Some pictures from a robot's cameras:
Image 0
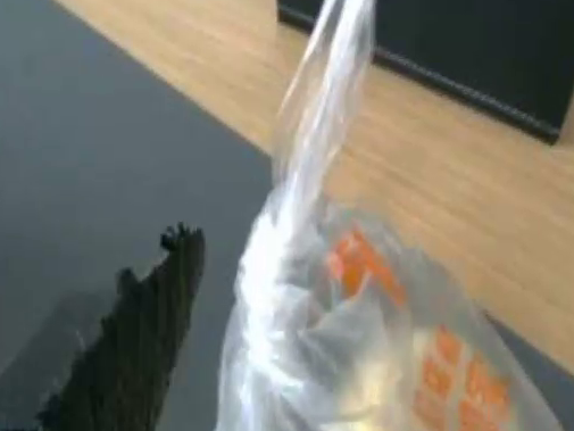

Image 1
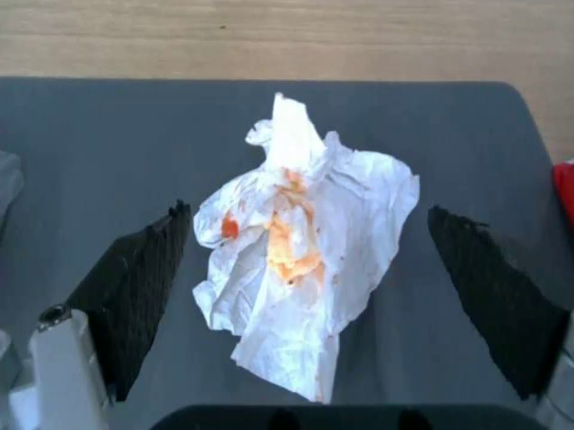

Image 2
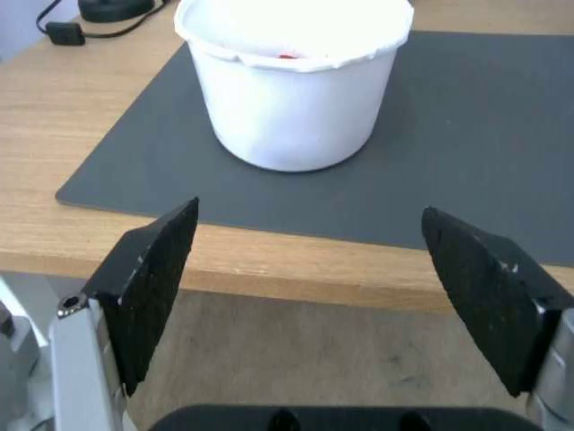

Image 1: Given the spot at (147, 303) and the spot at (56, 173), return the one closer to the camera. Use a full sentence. For the spot at (147, 303) versus the spot at (56, 173), closer to the camera is the spot at (147, 303).
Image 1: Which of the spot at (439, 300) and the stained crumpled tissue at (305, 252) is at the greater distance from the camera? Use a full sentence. Of the spot at (439, 300) and the stained crumpled tissue at (305, 252), the one sitting further away is the spot at (439, 300).
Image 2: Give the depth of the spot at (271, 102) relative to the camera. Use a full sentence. The spot at (271, 102) lies at roughly 23.7 centimetres from the camera.
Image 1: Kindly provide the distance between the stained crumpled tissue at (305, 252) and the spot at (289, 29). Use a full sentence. In the real scene, the stained crumpled tissue at (305, 252) and the spot at (289, 29) are separated by 13.1 centimetres, point to point.
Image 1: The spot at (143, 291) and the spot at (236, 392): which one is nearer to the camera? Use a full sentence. Of the spot at (143, 291) and the spot at (236, 392), the one in front from the camera's view is the spot at (143, 291).
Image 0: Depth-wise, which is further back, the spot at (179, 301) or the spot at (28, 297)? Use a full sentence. Measured from the camera, the farther of the spot at (179, 301) and the spot at (28, 297) is the spot at (28, 297).
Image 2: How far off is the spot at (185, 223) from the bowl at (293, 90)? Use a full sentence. The actual distance between the bowl at (293, 90) and the spot at (185, 223) is close to 14.4 centimetres.
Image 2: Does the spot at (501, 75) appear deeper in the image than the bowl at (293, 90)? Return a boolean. True
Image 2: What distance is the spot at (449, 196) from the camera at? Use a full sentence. The camera sees the spot at (449, 196) at a depth of 27.8 centimetres.
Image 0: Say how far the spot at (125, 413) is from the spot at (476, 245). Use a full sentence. In the real scene, the spot at (125, 413) and the spot at (476, 245) are separated by 19.1 centimetres, point to point.
